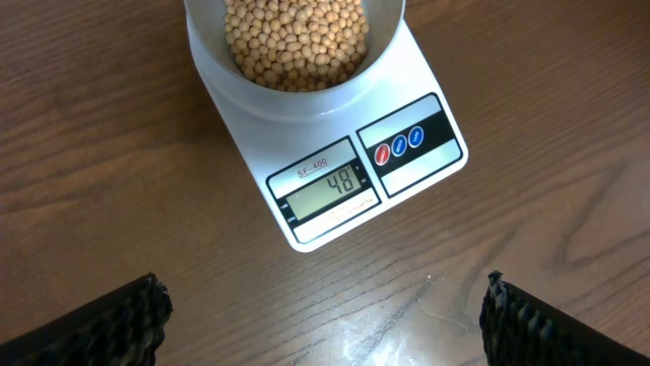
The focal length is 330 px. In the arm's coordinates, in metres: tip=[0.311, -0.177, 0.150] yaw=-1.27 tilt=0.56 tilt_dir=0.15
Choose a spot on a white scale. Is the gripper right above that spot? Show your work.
White scale: at (339, 166)
Spot straight below the gripper: (307, 248)
Offset right in the image ≈ 0.022 m
Offset up in the image ≈ 0.059 m
Image right, in the arm's axes = (cos(yaw), sin(yaw)) = (cos(-1.27), sin(-1.27)) = (0.296, -0.955)
Image up, in the arm's axes = (-sin(yaw), cos(yaw)) = (0.955, 0.296)
Move = offset right × image right + offset up × image up = 0.022 × (0.296, -0.955) + 0.059 × (0.955, 0.296) = (0.063, -0.004) m
Goal = tip + move = (0.311, -0.177) + (0.063, -0.004) = (0.374, -0.181) m
Length of the move = √(0.063² + (-0.004)²) = 0.063 m
Lined up (within 0.02 m)? 0.063 ≥ 0.02, so no
